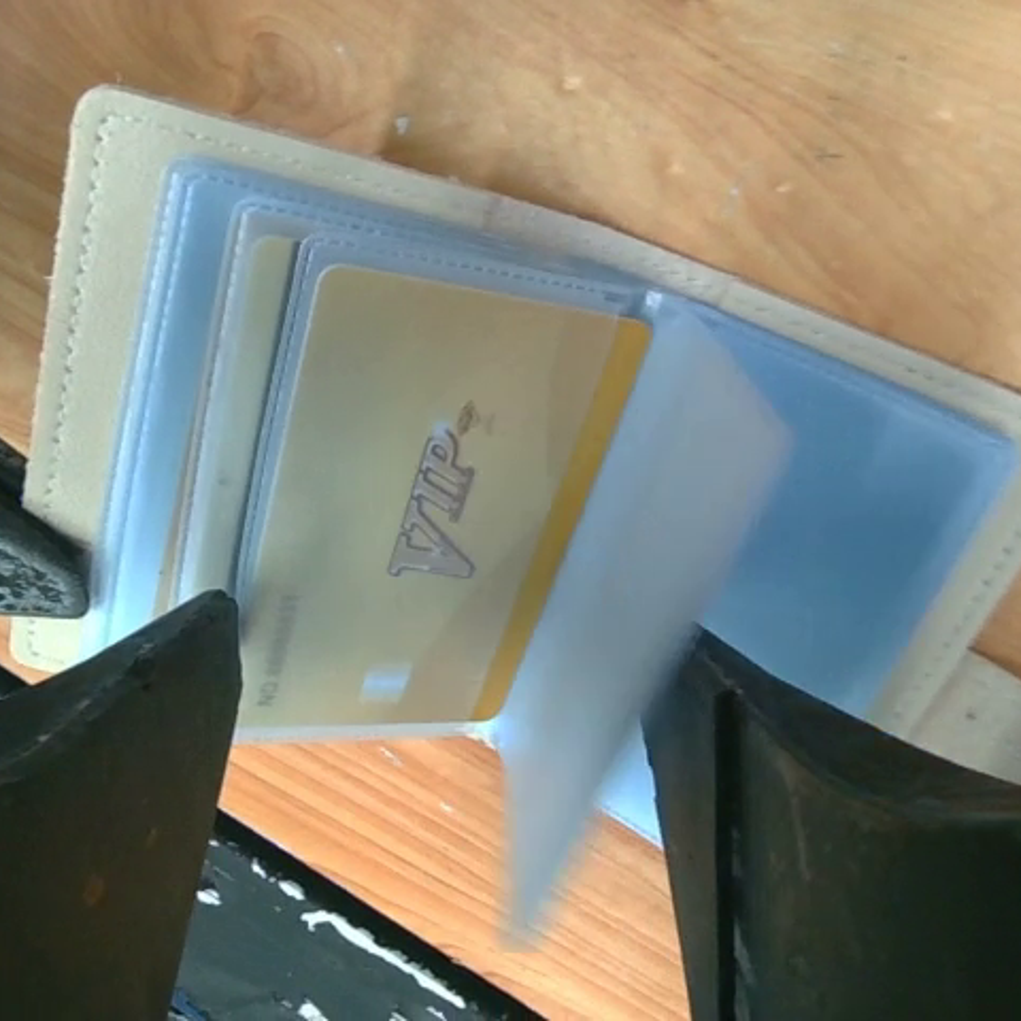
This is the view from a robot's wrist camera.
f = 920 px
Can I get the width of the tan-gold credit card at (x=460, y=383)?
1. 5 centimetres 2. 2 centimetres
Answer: 1. 5 centimetres
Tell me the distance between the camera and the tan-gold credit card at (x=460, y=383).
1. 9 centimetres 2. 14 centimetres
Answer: 2. 14 centimetres
